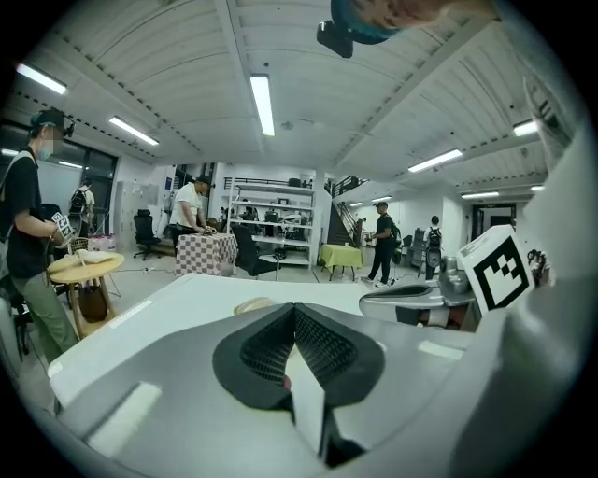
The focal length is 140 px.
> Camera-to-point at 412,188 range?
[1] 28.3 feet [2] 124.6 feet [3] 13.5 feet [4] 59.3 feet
[3]
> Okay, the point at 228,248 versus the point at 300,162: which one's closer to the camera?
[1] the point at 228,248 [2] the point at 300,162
[1]
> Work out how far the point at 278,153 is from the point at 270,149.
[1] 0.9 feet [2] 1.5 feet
[1]
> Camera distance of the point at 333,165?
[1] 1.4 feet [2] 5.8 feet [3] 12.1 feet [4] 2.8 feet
[3]
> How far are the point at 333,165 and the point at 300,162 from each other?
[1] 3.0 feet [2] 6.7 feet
[1]
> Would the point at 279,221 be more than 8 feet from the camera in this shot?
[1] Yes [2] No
[1]
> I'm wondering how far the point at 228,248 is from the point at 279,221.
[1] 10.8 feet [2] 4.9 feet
[2]
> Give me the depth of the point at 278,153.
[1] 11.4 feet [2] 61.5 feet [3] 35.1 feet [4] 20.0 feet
[1]
